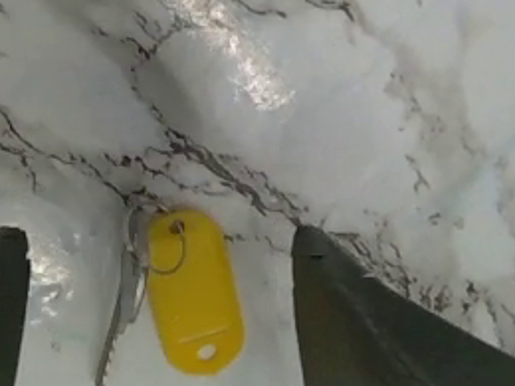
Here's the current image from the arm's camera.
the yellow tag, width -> The span of the yellow tag from edge to edge is 2.2 centimeters.
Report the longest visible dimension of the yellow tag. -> The estimated length of the yellow tag is 4.4 centimeters.
